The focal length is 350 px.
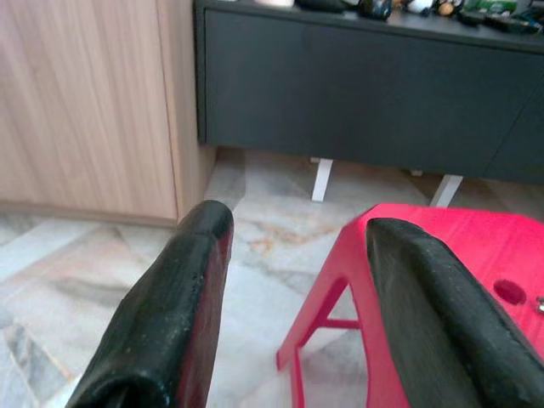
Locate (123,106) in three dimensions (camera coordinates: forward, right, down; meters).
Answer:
(0.695, -0.307, -0.195)

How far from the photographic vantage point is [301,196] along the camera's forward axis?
3.783ft

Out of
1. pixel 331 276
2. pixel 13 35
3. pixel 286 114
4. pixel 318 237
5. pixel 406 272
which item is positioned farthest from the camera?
pixel 318 237

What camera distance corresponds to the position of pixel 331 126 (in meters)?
0.88

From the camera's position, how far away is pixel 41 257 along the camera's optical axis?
85.1 cm

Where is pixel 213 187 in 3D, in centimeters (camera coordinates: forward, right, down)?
(113.9, -20.2, -5.1)

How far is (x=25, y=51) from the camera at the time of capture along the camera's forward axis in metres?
0.64

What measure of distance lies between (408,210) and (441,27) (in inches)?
23.71

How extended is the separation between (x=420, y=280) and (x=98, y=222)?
103.5 centimetres

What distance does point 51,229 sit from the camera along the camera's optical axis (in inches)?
36.33

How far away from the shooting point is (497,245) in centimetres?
39.4

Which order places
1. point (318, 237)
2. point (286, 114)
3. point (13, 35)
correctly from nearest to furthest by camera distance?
point (13, 35), point (286, 114), point (318, 237)

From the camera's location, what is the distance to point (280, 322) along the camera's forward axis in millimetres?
785

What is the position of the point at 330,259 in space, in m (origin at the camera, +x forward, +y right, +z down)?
(0.484, 0.077, 0.080)

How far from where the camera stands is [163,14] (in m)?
0.59

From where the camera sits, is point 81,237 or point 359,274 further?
point 81,237

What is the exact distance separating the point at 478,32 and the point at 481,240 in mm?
645

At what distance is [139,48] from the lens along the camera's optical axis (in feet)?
2.04

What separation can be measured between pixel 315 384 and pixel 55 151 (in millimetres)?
754

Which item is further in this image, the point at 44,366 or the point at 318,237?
the point at 318,237

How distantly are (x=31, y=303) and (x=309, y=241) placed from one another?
2.263 ft

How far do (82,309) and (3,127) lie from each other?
1.412 ft

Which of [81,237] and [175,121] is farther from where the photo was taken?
[81,237]
